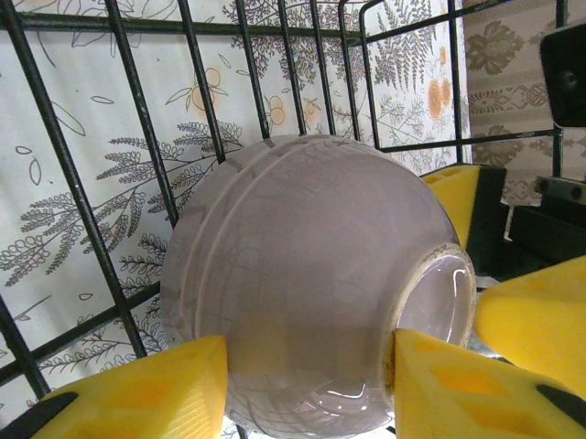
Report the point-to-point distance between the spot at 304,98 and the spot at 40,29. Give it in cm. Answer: Roughly 13.1 centimeters in a straight line.
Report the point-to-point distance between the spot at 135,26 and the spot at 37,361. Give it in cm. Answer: Roughly 11.7 centimeters in a straight line.
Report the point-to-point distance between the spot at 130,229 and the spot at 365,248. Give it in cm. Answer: Roughly 9.0 centimeters in a straight line.
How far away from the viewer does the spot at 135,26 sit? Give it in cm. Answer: About 12.7 centimeters.
